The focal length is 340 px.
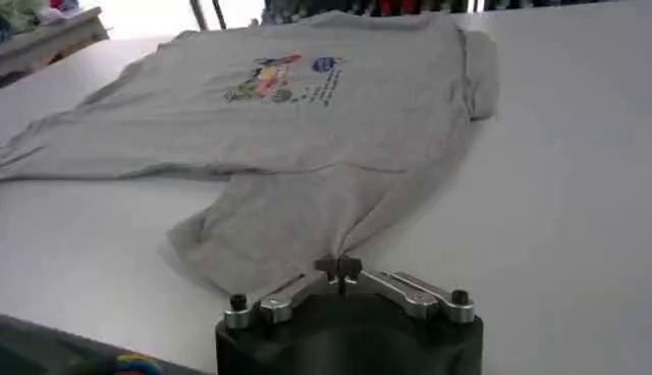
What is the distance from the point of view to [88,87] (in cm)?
53.4

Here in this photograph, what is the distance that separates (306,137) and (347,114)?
0.05 metres

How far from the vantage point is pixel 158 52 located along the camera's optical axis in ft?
1.99

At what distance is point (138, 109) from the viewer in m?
0.44

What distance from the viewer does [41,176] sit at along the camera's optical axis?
0.36 metres

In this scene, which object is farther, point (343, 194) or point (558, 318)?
point (343, 194)

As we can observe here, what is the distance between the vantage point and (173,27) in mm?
2301

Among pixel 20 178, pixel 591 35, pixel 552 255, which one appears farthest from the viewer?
pixel 591 35

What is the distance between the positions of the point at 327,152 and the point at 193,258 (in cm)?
14.6

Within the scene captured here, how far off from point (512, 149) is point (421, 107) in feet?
0.33

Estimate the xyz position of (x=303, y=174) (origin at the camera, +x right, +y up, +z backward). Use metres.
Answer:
(-0.023, 0.017, -0.289)

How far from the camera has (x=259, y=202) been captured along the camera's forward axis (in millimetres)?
275

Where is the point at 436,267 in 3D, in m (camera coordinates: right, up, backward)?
(0.068, -0.046, -0.214)

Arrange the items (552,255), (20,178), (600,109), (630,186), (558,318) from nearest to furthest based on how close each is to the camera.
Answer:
(558,318), (552,255), (630,186), (600,109), (20,178)

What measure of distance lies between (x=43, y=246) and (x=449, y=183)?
341 millimetres

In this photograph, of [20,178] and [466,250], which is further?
[20,178]

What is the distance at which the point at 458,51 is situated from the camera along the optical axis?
0.42 m

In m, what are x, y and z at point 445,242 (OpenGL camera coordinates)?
(0.078, -0.032, -0.226)

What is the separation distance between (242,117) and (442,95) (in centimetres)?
22.1

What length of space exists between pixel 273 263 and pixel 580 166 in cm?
24.2

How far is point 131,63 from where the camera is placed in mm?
574

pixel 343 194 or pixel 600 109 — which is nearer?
pixel 343 194

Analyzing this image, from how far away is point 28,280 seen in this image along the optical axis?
0.26 metres
